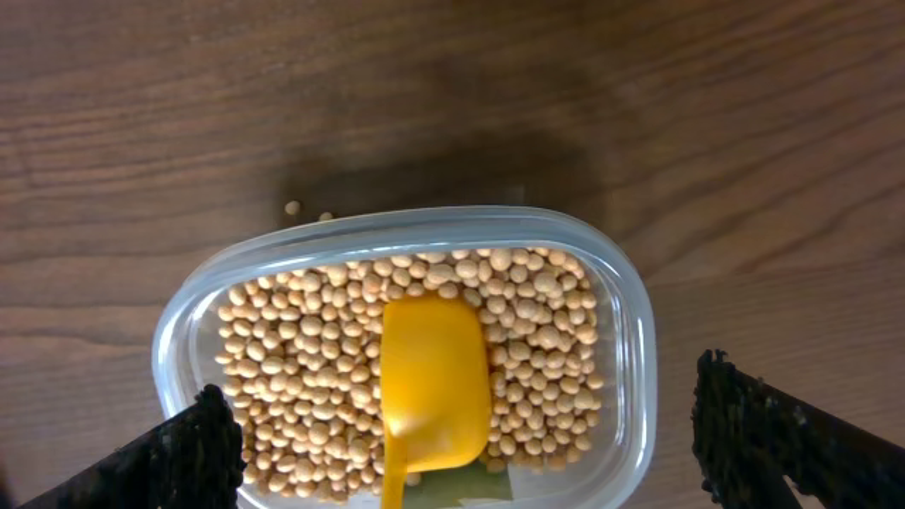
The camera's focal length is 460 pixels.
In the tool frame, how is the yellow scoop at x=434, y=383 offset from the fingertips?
5 millimetres to the left, 34 millimetres down, 51 millimetres forward
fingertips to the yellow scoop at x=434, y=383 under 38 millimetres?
no
